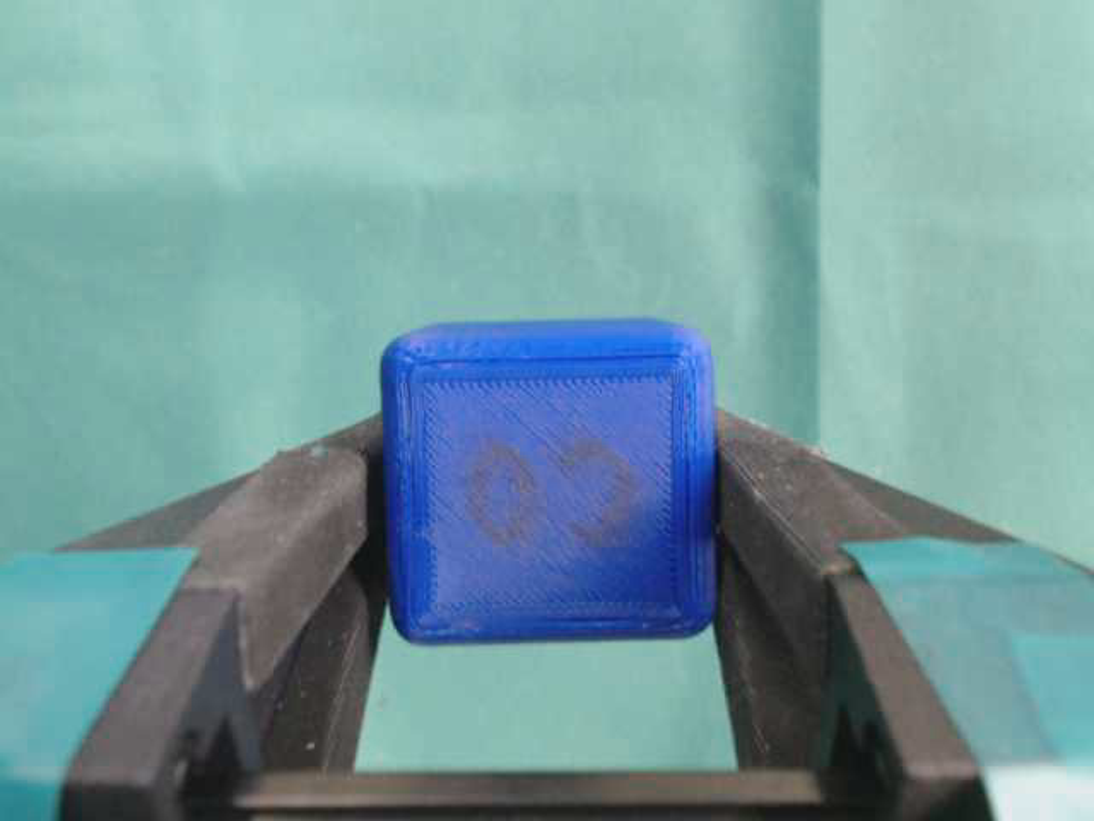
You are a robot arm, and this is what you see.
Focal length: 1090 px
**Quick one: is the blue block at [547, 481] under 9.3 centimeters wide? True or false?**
True.

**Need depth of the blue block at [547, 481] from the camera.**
Roughly 13.2 centimeters.

